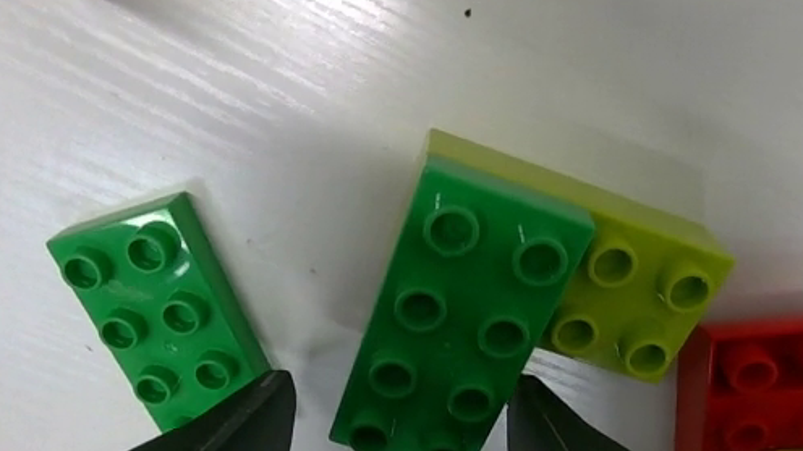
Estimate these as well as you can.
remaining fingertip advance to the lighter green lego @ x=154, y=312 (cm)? 1.0
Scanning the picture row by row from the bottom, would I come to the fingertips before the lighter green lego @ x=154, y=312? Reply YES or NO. YES
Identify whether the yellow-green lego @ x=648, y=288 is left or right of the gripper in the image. right
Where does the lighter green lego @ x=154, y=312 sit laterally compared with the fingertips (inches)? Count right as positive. -2.1
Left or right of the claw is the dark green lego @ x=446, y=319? right
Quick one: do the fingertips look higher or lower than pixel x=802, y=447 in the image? higher
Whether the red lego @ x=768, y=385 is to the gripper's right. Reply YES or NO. YES
